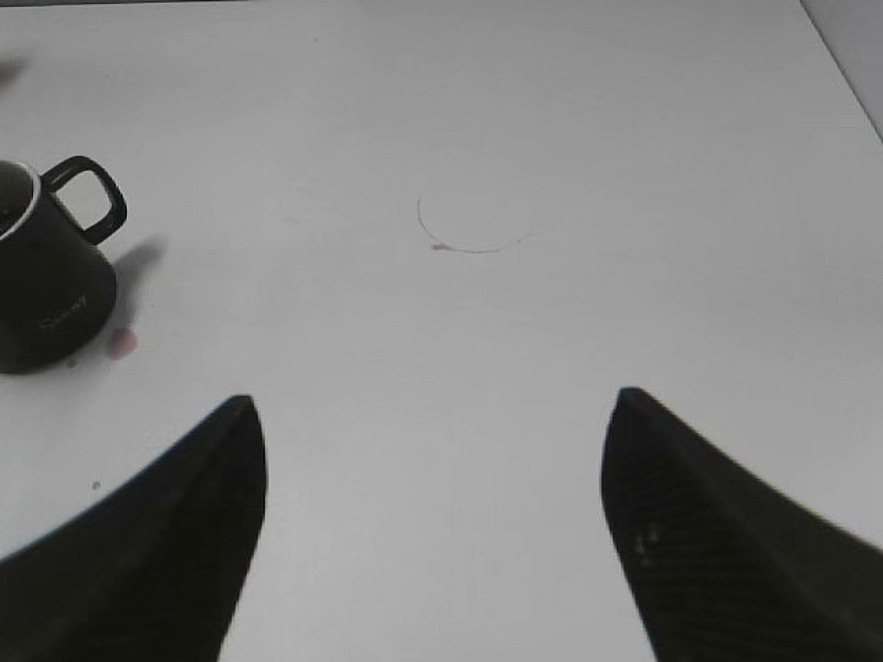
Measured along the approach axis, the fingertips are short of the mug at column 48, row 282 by 23.0 centimetres.
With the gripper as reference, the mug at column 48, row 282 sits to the left.
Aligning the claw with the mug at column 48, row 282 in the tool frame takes 19.6 centimetres left and 6.1 centimetres down.
